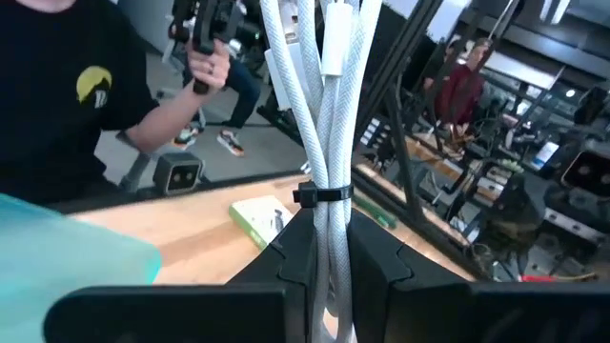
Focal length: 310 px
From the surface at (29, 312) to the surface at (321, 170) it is 0.266 metres.
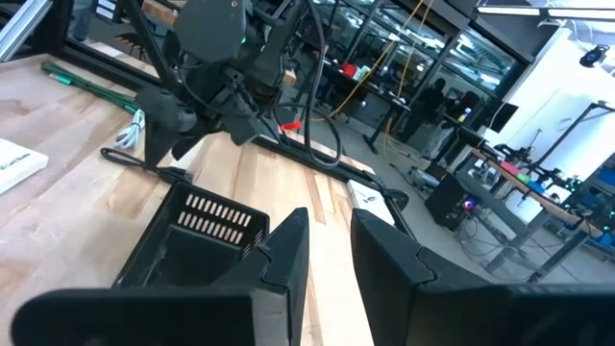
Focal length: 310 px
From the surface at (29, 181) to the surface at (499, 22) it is 5.610 metres.
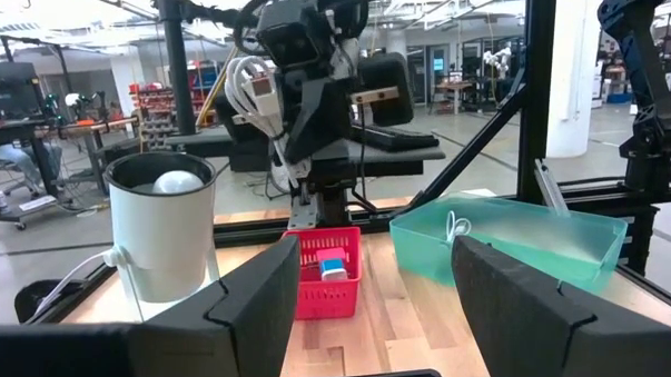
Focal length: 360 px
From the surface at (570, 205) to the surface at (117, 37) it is 4.893 metres.
